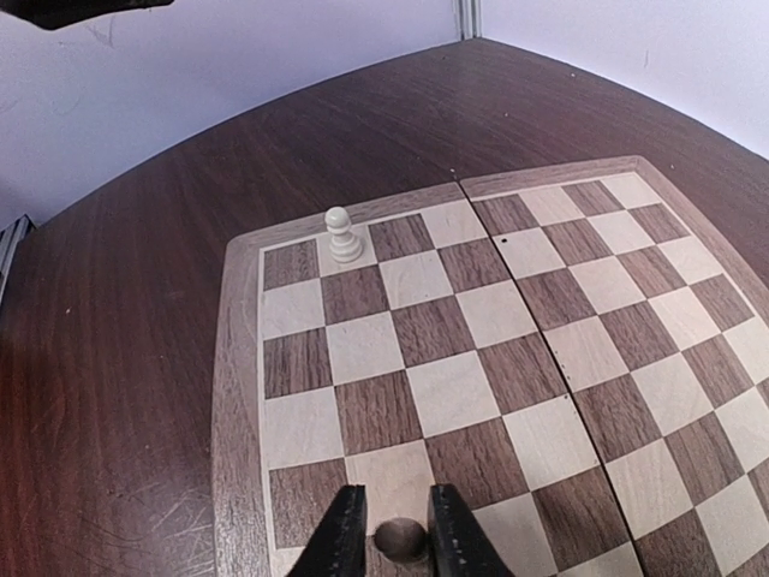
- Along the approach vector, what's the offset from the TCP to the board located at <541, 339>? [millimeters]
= 76
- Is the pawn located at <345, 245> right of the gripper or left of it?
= left
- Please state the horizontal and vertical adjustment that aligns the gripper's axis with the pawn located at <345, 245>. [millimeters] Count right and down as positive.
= -24, -25
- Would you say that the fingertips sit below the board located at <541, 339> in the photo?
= yes
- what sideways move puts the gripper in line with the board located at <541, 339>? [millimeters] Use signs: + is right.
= 61
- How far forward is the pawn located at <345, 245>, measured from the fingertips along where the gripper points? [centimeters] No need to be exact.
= 13
